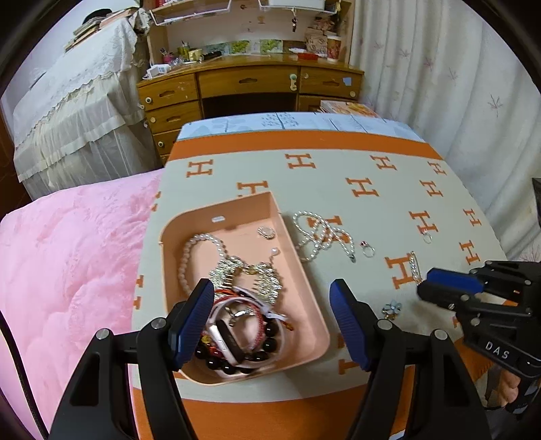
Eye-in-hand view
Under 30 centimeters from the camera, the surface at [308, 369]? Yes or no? yes
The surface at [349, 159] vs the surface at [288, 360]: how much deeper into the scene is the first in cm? 18.2 centimeters
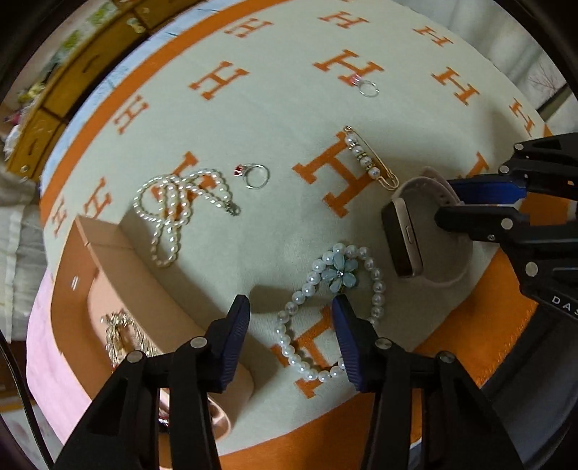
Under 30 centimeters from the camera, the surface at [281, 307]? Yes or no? yes
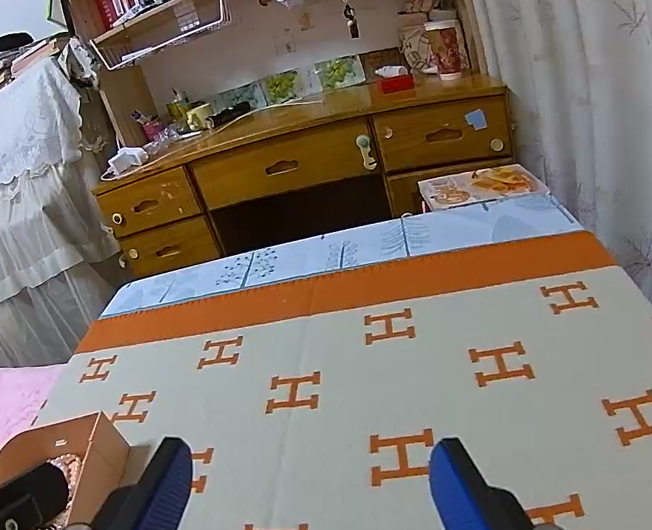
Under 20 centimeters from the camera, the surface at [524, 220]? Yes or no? no
